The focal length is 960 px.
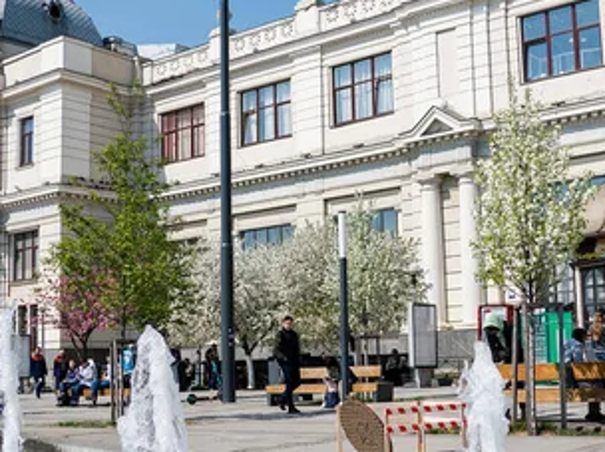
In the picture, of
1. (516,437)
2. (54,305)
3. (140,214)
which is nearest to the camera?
(516,437)

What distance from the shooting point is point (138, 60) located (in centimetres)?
4615

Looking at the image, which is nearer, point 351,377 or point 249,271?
point 351,377

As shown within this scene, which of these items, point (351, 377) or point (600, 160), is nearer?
point (351, 377)

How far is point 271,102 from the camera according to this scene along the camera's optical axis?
1610 inches

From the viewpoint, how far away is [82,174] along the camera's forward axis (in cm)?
4376

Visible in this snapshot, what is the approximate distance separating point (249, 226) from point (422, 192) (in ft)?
30.4

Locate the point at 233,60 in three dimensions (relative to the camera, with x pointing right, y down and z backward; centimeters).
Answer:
(-298, -713, -4176)

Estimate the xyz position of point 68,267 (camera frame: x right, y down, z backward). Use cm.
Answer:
(-459, 82, -1876)

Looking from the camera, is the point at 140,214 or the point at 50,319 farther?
the point at 50,319

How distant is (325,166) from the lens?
1483 inches

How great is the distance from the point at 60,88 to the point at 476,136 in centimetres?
1978

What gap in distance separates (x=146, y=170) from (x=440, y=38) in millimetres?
18167

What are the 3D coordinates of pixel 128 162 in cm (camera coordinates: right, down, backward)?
(-349, -128, -1923)

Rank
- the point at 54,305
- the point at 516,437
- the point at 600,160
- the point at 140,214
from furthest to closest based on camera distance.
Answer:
1. the point at 54,305
2. the point at 600,160
3. the point at 140,214
4. the point at 516,437

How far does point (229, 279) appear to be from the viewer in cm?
2168

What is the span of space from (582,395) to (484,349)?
9370 mm

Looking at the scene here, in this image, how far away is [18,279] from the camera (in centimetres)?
4441

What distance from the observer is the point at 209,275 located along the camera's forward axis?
35582 mm

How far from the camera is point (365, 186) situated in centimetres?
3654

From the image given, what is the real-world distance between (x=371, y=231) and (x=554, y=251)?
17756 millimetres

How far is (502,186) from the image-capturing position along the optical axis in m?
15.0

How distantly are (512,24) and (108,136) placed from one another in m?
20.1
